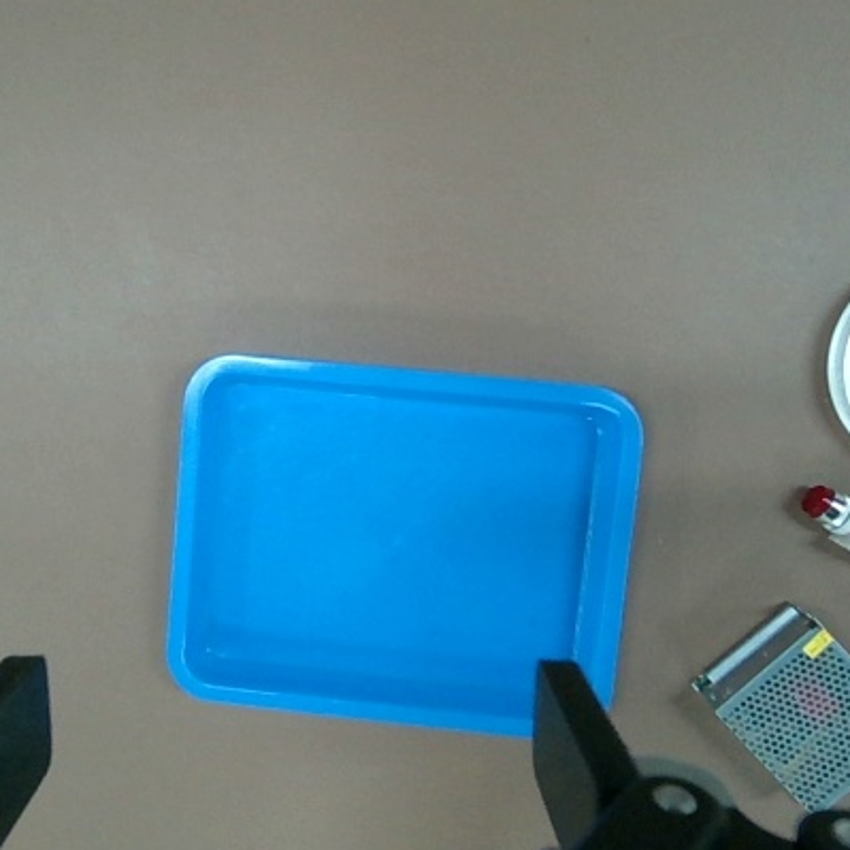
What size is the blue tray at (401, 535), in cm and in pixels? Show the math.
Real size: about 33.2 cm
Edges: (178, 526), (627, 567)
Apparent size = sqrt((627 - 178)^2 + (567 - 526)^2) = 451 px
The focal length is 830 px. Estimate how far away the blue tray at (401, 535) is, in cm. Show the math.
Distance from the camera = focal length * real size / apparent size = 830 * 33.2 / 451 = 61.1 cm
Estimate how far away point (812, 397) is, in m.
0.612
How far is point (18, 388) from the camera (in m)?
0.643
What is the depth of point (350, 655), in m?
0.643
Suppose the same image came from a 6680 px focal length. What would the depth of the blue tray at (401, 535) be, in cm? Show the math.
Distance from the camera = focal length * real size / apparent size = 6680 * 33.2 / 451 = 491.7 cm
